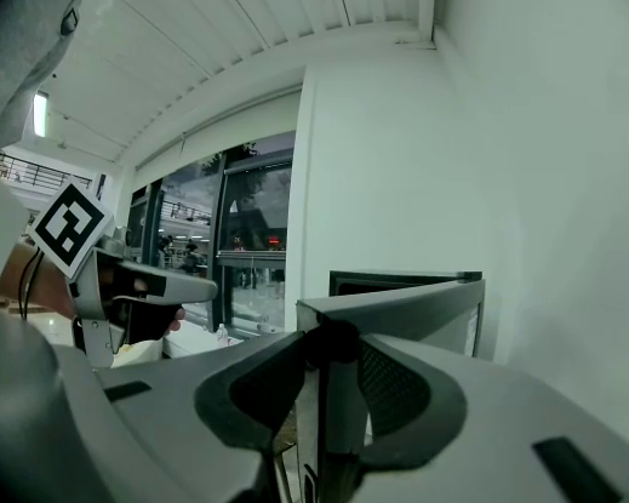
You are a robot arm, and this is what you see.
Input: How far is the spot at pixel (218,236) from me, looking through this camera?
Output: 1.59m
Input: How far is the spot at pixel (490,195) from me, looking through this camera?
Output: 0.58m
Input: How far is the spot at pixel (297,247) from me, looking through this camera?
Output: 0.97m
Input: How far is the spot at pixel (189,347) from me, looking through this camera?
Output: 1.35m
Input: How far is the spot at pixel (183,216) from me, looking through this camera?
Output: 1.89m
